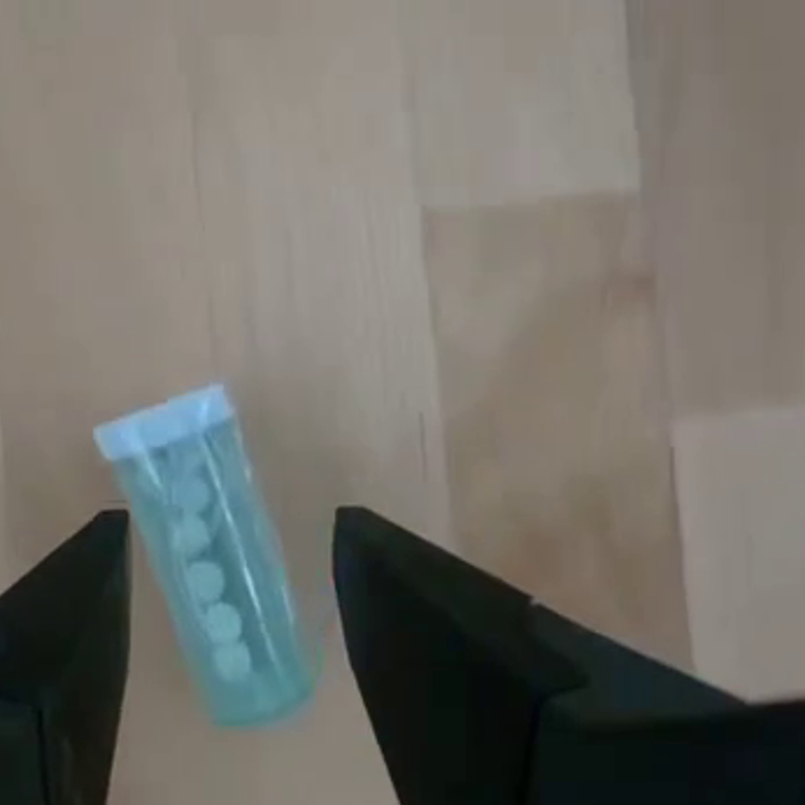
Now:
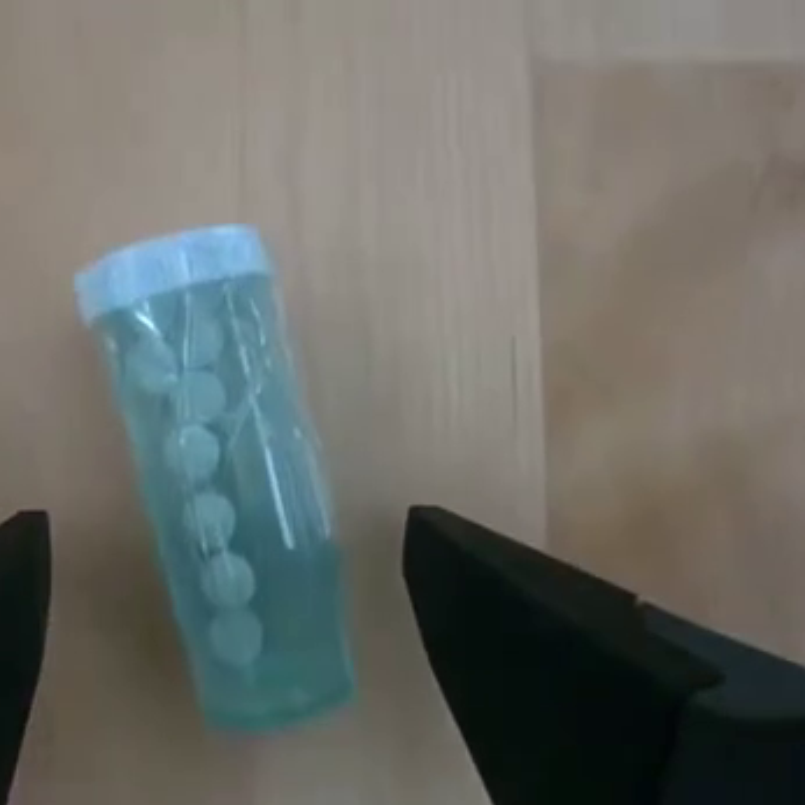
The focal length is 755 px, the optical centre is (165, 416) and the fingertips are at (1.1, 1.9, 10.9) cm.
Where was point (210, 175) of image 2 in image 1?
[186, 329]
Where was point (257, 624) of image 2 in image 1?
[246, 652]
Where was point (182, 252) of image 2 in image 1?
[170, 417]
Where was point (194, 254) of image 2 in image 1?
[178, 418]
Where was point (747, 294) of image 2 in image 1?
[599, 376]
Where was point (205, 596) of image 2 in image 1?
[207, 635]
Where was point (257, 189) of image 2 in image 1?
[222, 334]
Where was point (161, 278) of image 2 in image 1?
[155, 436]
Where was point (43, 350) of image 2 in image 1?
[73, 465]
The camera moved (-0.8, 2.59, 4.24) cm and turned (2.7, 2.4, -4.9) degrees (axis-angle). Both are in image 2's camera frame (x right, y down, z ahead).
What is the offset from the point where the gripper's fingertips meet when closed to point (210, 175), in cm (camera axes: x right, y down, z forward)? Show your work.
Match in image 1: (186, 329)
Lens distortion: small
Corrected for the turn = (186, 329) rotated by (-2.7, -2.4, 4.9) degrees = (160, 366)
Disparity in y = 366 - 175 = 191 px
Pixels from centre = 366 - 416 = -50 px
Depth = (focal length * move down - pixels from centre * move ahead) / disparity = (755 * 2.59 - (-50) * 4.24) / 191 = (1955.45 - (-212)) / 191 = 2167.45 / 191 = 11.3 cm
Right of the camera = (x - centre x) * depth / focal length = (210 - 165) * 11.3 / 755 = 0.7 cm
Down from the camera = (y - centre y) * depth / focal length = (175 - 416) * 11.3 / 755 = -3.6 cm
Offset = (right, down, depth) - fingertips = (0.7, -3.6, 11.3) - (1.1, 1.9, 10.9) = (-0.4, -5.5, 0.4) cm
Would closing now pinch that exact spot? no
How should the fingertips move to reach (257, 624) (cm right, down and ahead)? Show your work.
Match in image 1: (246, 652)
Lens distortion: small
Corrected for the turn = (246, 652) rotated by (-2.7, -2.4, 4.9) degrees = (193, 696)
Disparity in y = 696 - 624 = 72 px
Pixels from centre = 696 - 416 = 280 px
Depth = (focal length * move down - pixels from centre * move ahead) / disparity = (755 * 2.59 - 280 * 4.24) / 72 = (1955.45 - 1187.2) / 72 = 768.25 / 72 = 10.7 cm
Right of the camera = (x - centre x) * depth / focal length = (257 - 165) * 10.7 / 755 = 1.3 cm
Down from the camera = (y - centre y) * depth / focal length = (624 - 416) * 10.7 / 755 = 2.9 cm
Offset = (right, down, depth) - fingertips = (1.3, 2.9, 10.7) - (1.1, 1.9, 10.9) = (0.2, 1.0, -0.2) cm
Would closing now pinch that exact spot? yes
